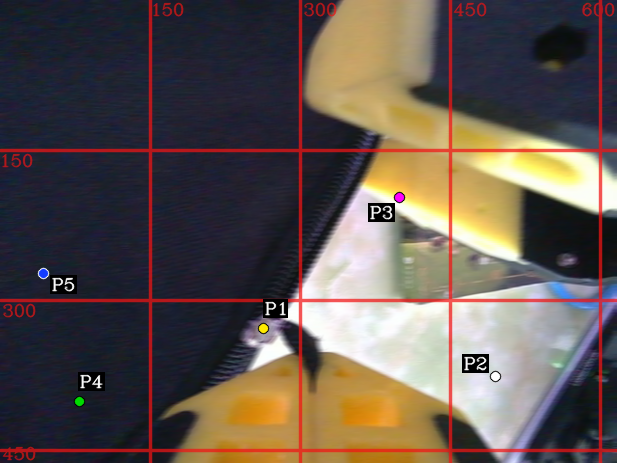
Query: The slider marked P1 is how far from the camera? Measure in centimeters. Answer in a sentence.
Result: The slider marked P1 has a depth from the camera of 9.9cm.
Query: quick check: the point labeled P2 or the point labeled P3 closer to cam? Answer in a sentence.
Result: Out of the point labeled P2 and the point labeled P3, closest to the camera is the point labeled P3.
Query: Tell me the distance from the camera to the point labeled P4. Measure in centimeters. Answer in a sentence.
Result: From where the picture was taken, the point labeled P4 is about 14.3cm away.
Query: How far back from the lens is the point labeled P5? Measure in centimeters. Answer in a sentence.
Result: The point labeled P5 has a depth from the camera of 14.3cm.
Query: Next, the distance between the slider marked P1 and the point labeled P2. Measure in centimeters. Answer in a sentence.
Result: The slider marked P1 and the point labeled P2 are 25.7cm apart.
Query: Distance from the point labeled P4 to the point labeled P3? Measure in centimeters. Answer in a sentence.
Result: The straight-line distance between the point labeled P3 and the point labeled P4 is 14.2cm.
